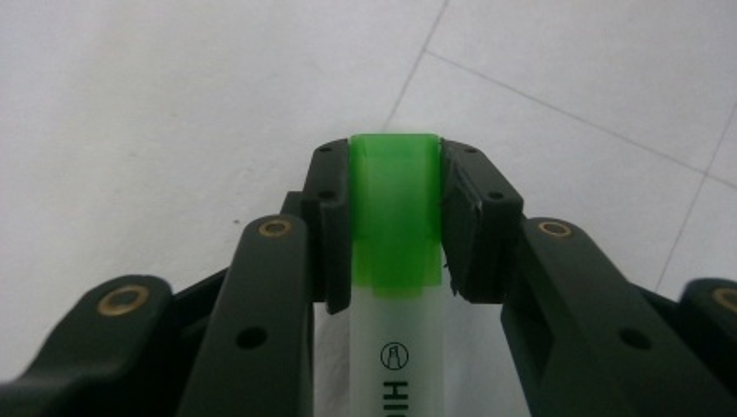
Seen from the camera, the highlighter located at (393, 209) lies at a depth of 9 centimeters.
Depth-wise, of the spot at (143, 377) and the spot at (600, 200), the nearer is the spot at (143, 377).
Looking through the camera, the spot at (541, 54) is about 12 centimeters away.
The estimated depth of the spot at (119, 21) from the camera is 13 centimeters.
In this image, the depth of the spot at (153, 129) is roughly 12 centimeters.
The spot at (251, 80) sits 12 centimeters from the camera.
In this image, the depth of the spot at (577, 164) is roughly 11 centimeters.
